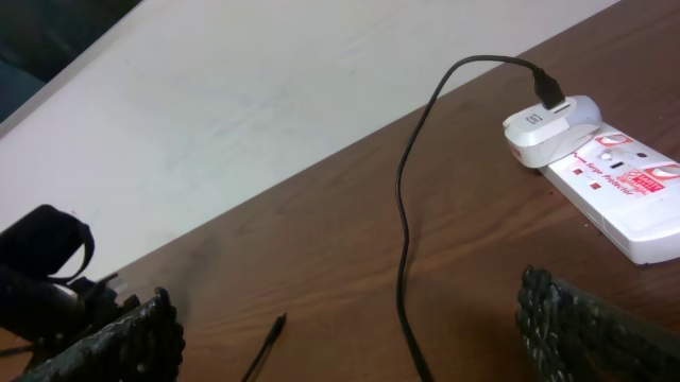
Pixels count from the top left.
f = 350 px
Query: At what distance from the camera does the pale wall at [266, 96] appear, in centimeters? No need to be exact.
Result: 59
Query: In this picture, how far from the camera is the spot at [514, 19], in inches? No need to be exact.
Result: 20
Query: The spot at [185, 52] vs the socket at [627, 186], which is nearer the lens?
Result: socket at [627, 186]
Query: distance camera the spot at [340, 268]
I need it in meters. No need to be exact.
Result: 0.38
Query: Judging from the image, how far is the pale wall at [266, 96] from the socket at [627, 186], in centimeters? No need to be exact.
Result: 50
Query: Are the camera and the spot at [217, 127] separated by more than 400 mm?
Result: Yes.
